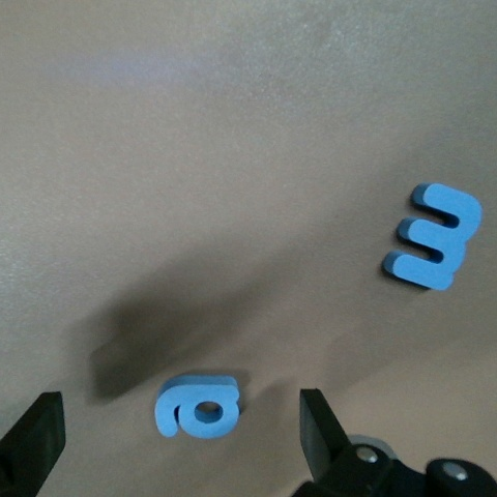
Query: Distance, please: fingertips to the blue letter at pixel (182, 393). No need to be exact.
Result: 1cm
